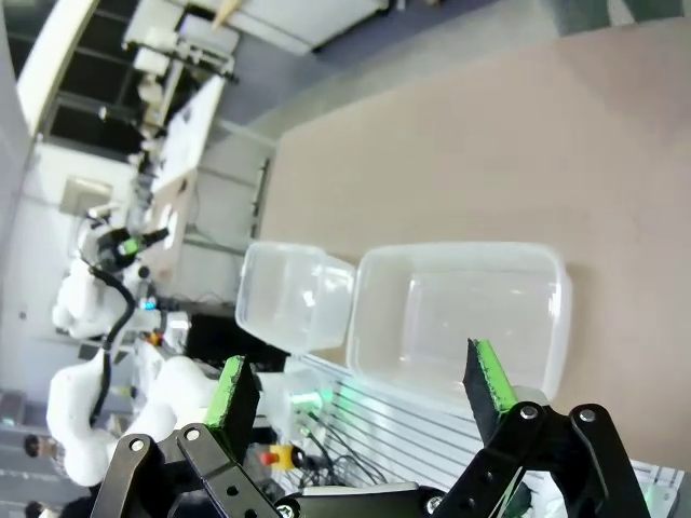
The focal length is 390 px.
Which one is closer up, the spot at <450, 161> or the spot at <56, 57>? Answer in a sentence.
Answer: Of the spot at <450, 161> and the spot at <56, 57>, the camera is closer to the spot at <450, 161>.
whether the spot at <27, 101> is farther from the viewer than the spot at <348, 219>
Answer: Yes.
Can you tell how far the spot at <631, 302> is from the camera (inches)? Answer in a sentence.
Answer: The camera is separated from the spot at <631, 302> by 15.1 inches.
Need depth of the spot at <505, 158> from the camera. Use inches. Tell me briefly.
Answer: The spot at <505, 158> is at a depth of 21.9 inches.
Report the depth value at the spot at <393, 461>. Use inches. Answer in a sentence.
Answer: Looking through the camera, the spot at <393, 461> is about 31.1 inches away.
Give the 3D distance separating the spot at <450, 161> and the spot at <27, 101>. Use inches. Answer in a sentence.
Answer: The estimated distance from the spot at <27, 101> to the spot at <450, 161> is 243.3 inches.
